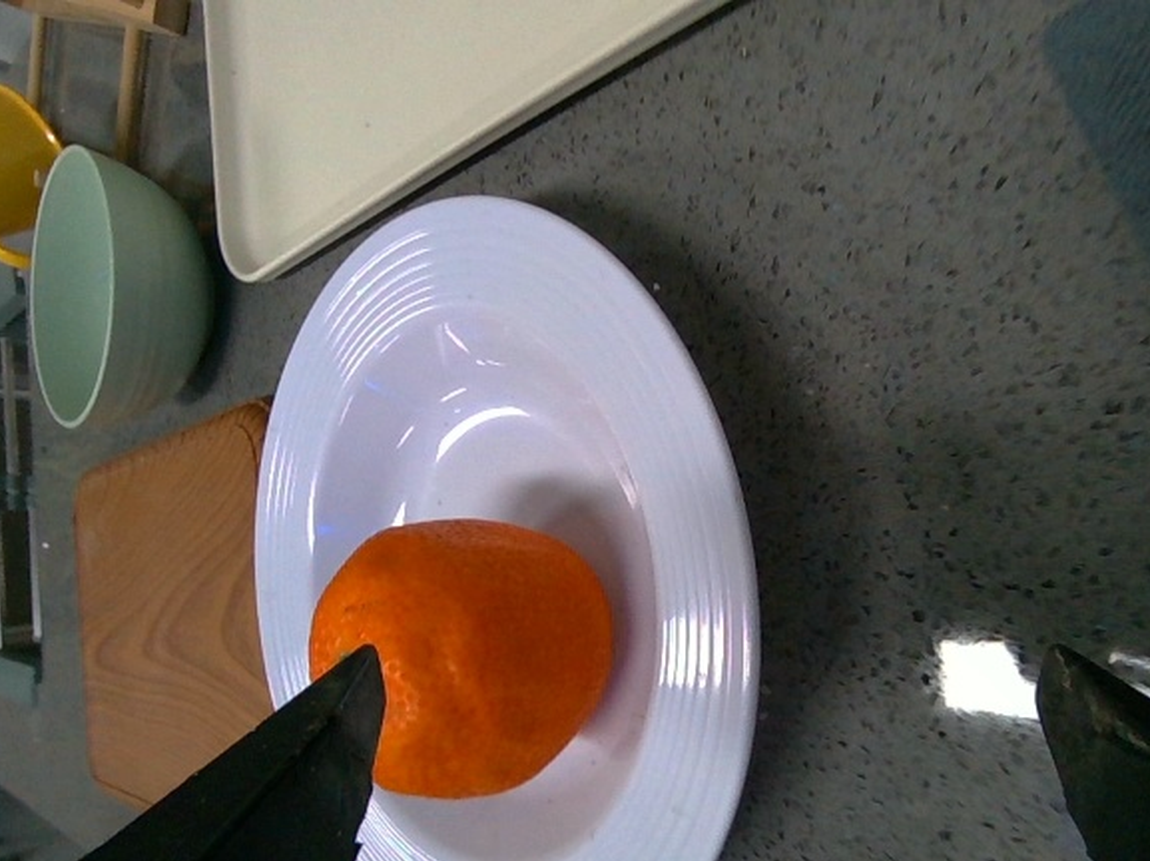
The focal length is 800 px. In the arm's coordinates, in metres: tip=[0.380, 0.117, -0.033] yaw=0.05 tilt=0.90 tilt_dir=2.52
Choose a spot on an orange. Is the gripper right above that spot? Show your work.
Orange: at (483, 616)
Going straight down, the gripper lands at: (963, 598)
Error right in the image ≈ -0.082 m
Error up in the image ≈ -0.008 m
Image right, in the arm's axes = (cos(yaw), sin(yaw)) = (cos(0.05), sin(0.05)) = (0.999, 0.050)
Image up, in the arm's axes = (-sin(yaw), cos(yaw)) = (-0.050, 0.999)
Move = error right * image right + error up * image up = -0.082 * (0.999, 0.050) + (-0.008) * (-0.050, 0.999) = (-0.082, -0.012) m
Goal = tip + move = (0.380, 0.117) + (-0.082, -0.012) = (0.298, 0.105) m
Distance to move = sqrt((-0.082)^2 + (-0.012)^2) = 0.083 m
Lined up (within 0.02 m)? 0.083 >= 0.02, so no
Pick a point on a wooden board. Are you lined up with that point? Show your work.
Wooden board: at (164, 513)
Going straight down, the gripper lands at: (963, 598)
Error right in the image ≈ -0.411 m
Error up in the image ≈ 0.001 m
Image right, in the arm's axes = (cos(yaw), sin(yaw)) = (cos(0.05), sin(0.05)) = (0.999, 0.050)
Image up, in the arm's axes = (-sin(yaw), cos(yaw)) = (-0.050, 0.999)
Move = error right * image right + error up * image up = -0.411 * (0.999, 0.050) + 0.001 * (-0.050, 0.999) = (-0.411, -0.020) m
Goal = tip + move = (0.380, 0.117) + (-0.411, -0.020) = (-0.031, 0.097) m
Distance to move = sqrt((-0.411)^2 + (-0.020)^2) = 0.411 m
Lined up (within 0.02 m)? 0.411 >= 0.02, so no
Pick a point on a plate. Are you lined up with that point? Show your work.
Plate: at (483, 369)
Going straight down, the gripper lands at: (963, 598)
Error right in the image ≈ -0.135 m
Error up in the image ≈ 0.056 m
Image right, in the arm's axes = (cos(yaw), sin(yaw)) = (cos(0.05), sin(0.05)) = (0.999, 0.050)
Image up, in the arm's axes = (-sin(yaw), cos(yaw)) = (-0.050, 0.999)
Move = error right * image right + error up * image up = -0.135 * (0.999, 0.050) + 0.056 * (-0.050, 0.999) = (-0.138, 0.049) m
Goal = tip + move = (0.380, 0.117) + (-0.138, 0.049) = (0.242, 0.166) m
Distance to move = sqrt((-0.138)^2 + 0.049^2) = 0.146 m
Lined up (within 0.02 m)? 0.146 >= 0.02, so no
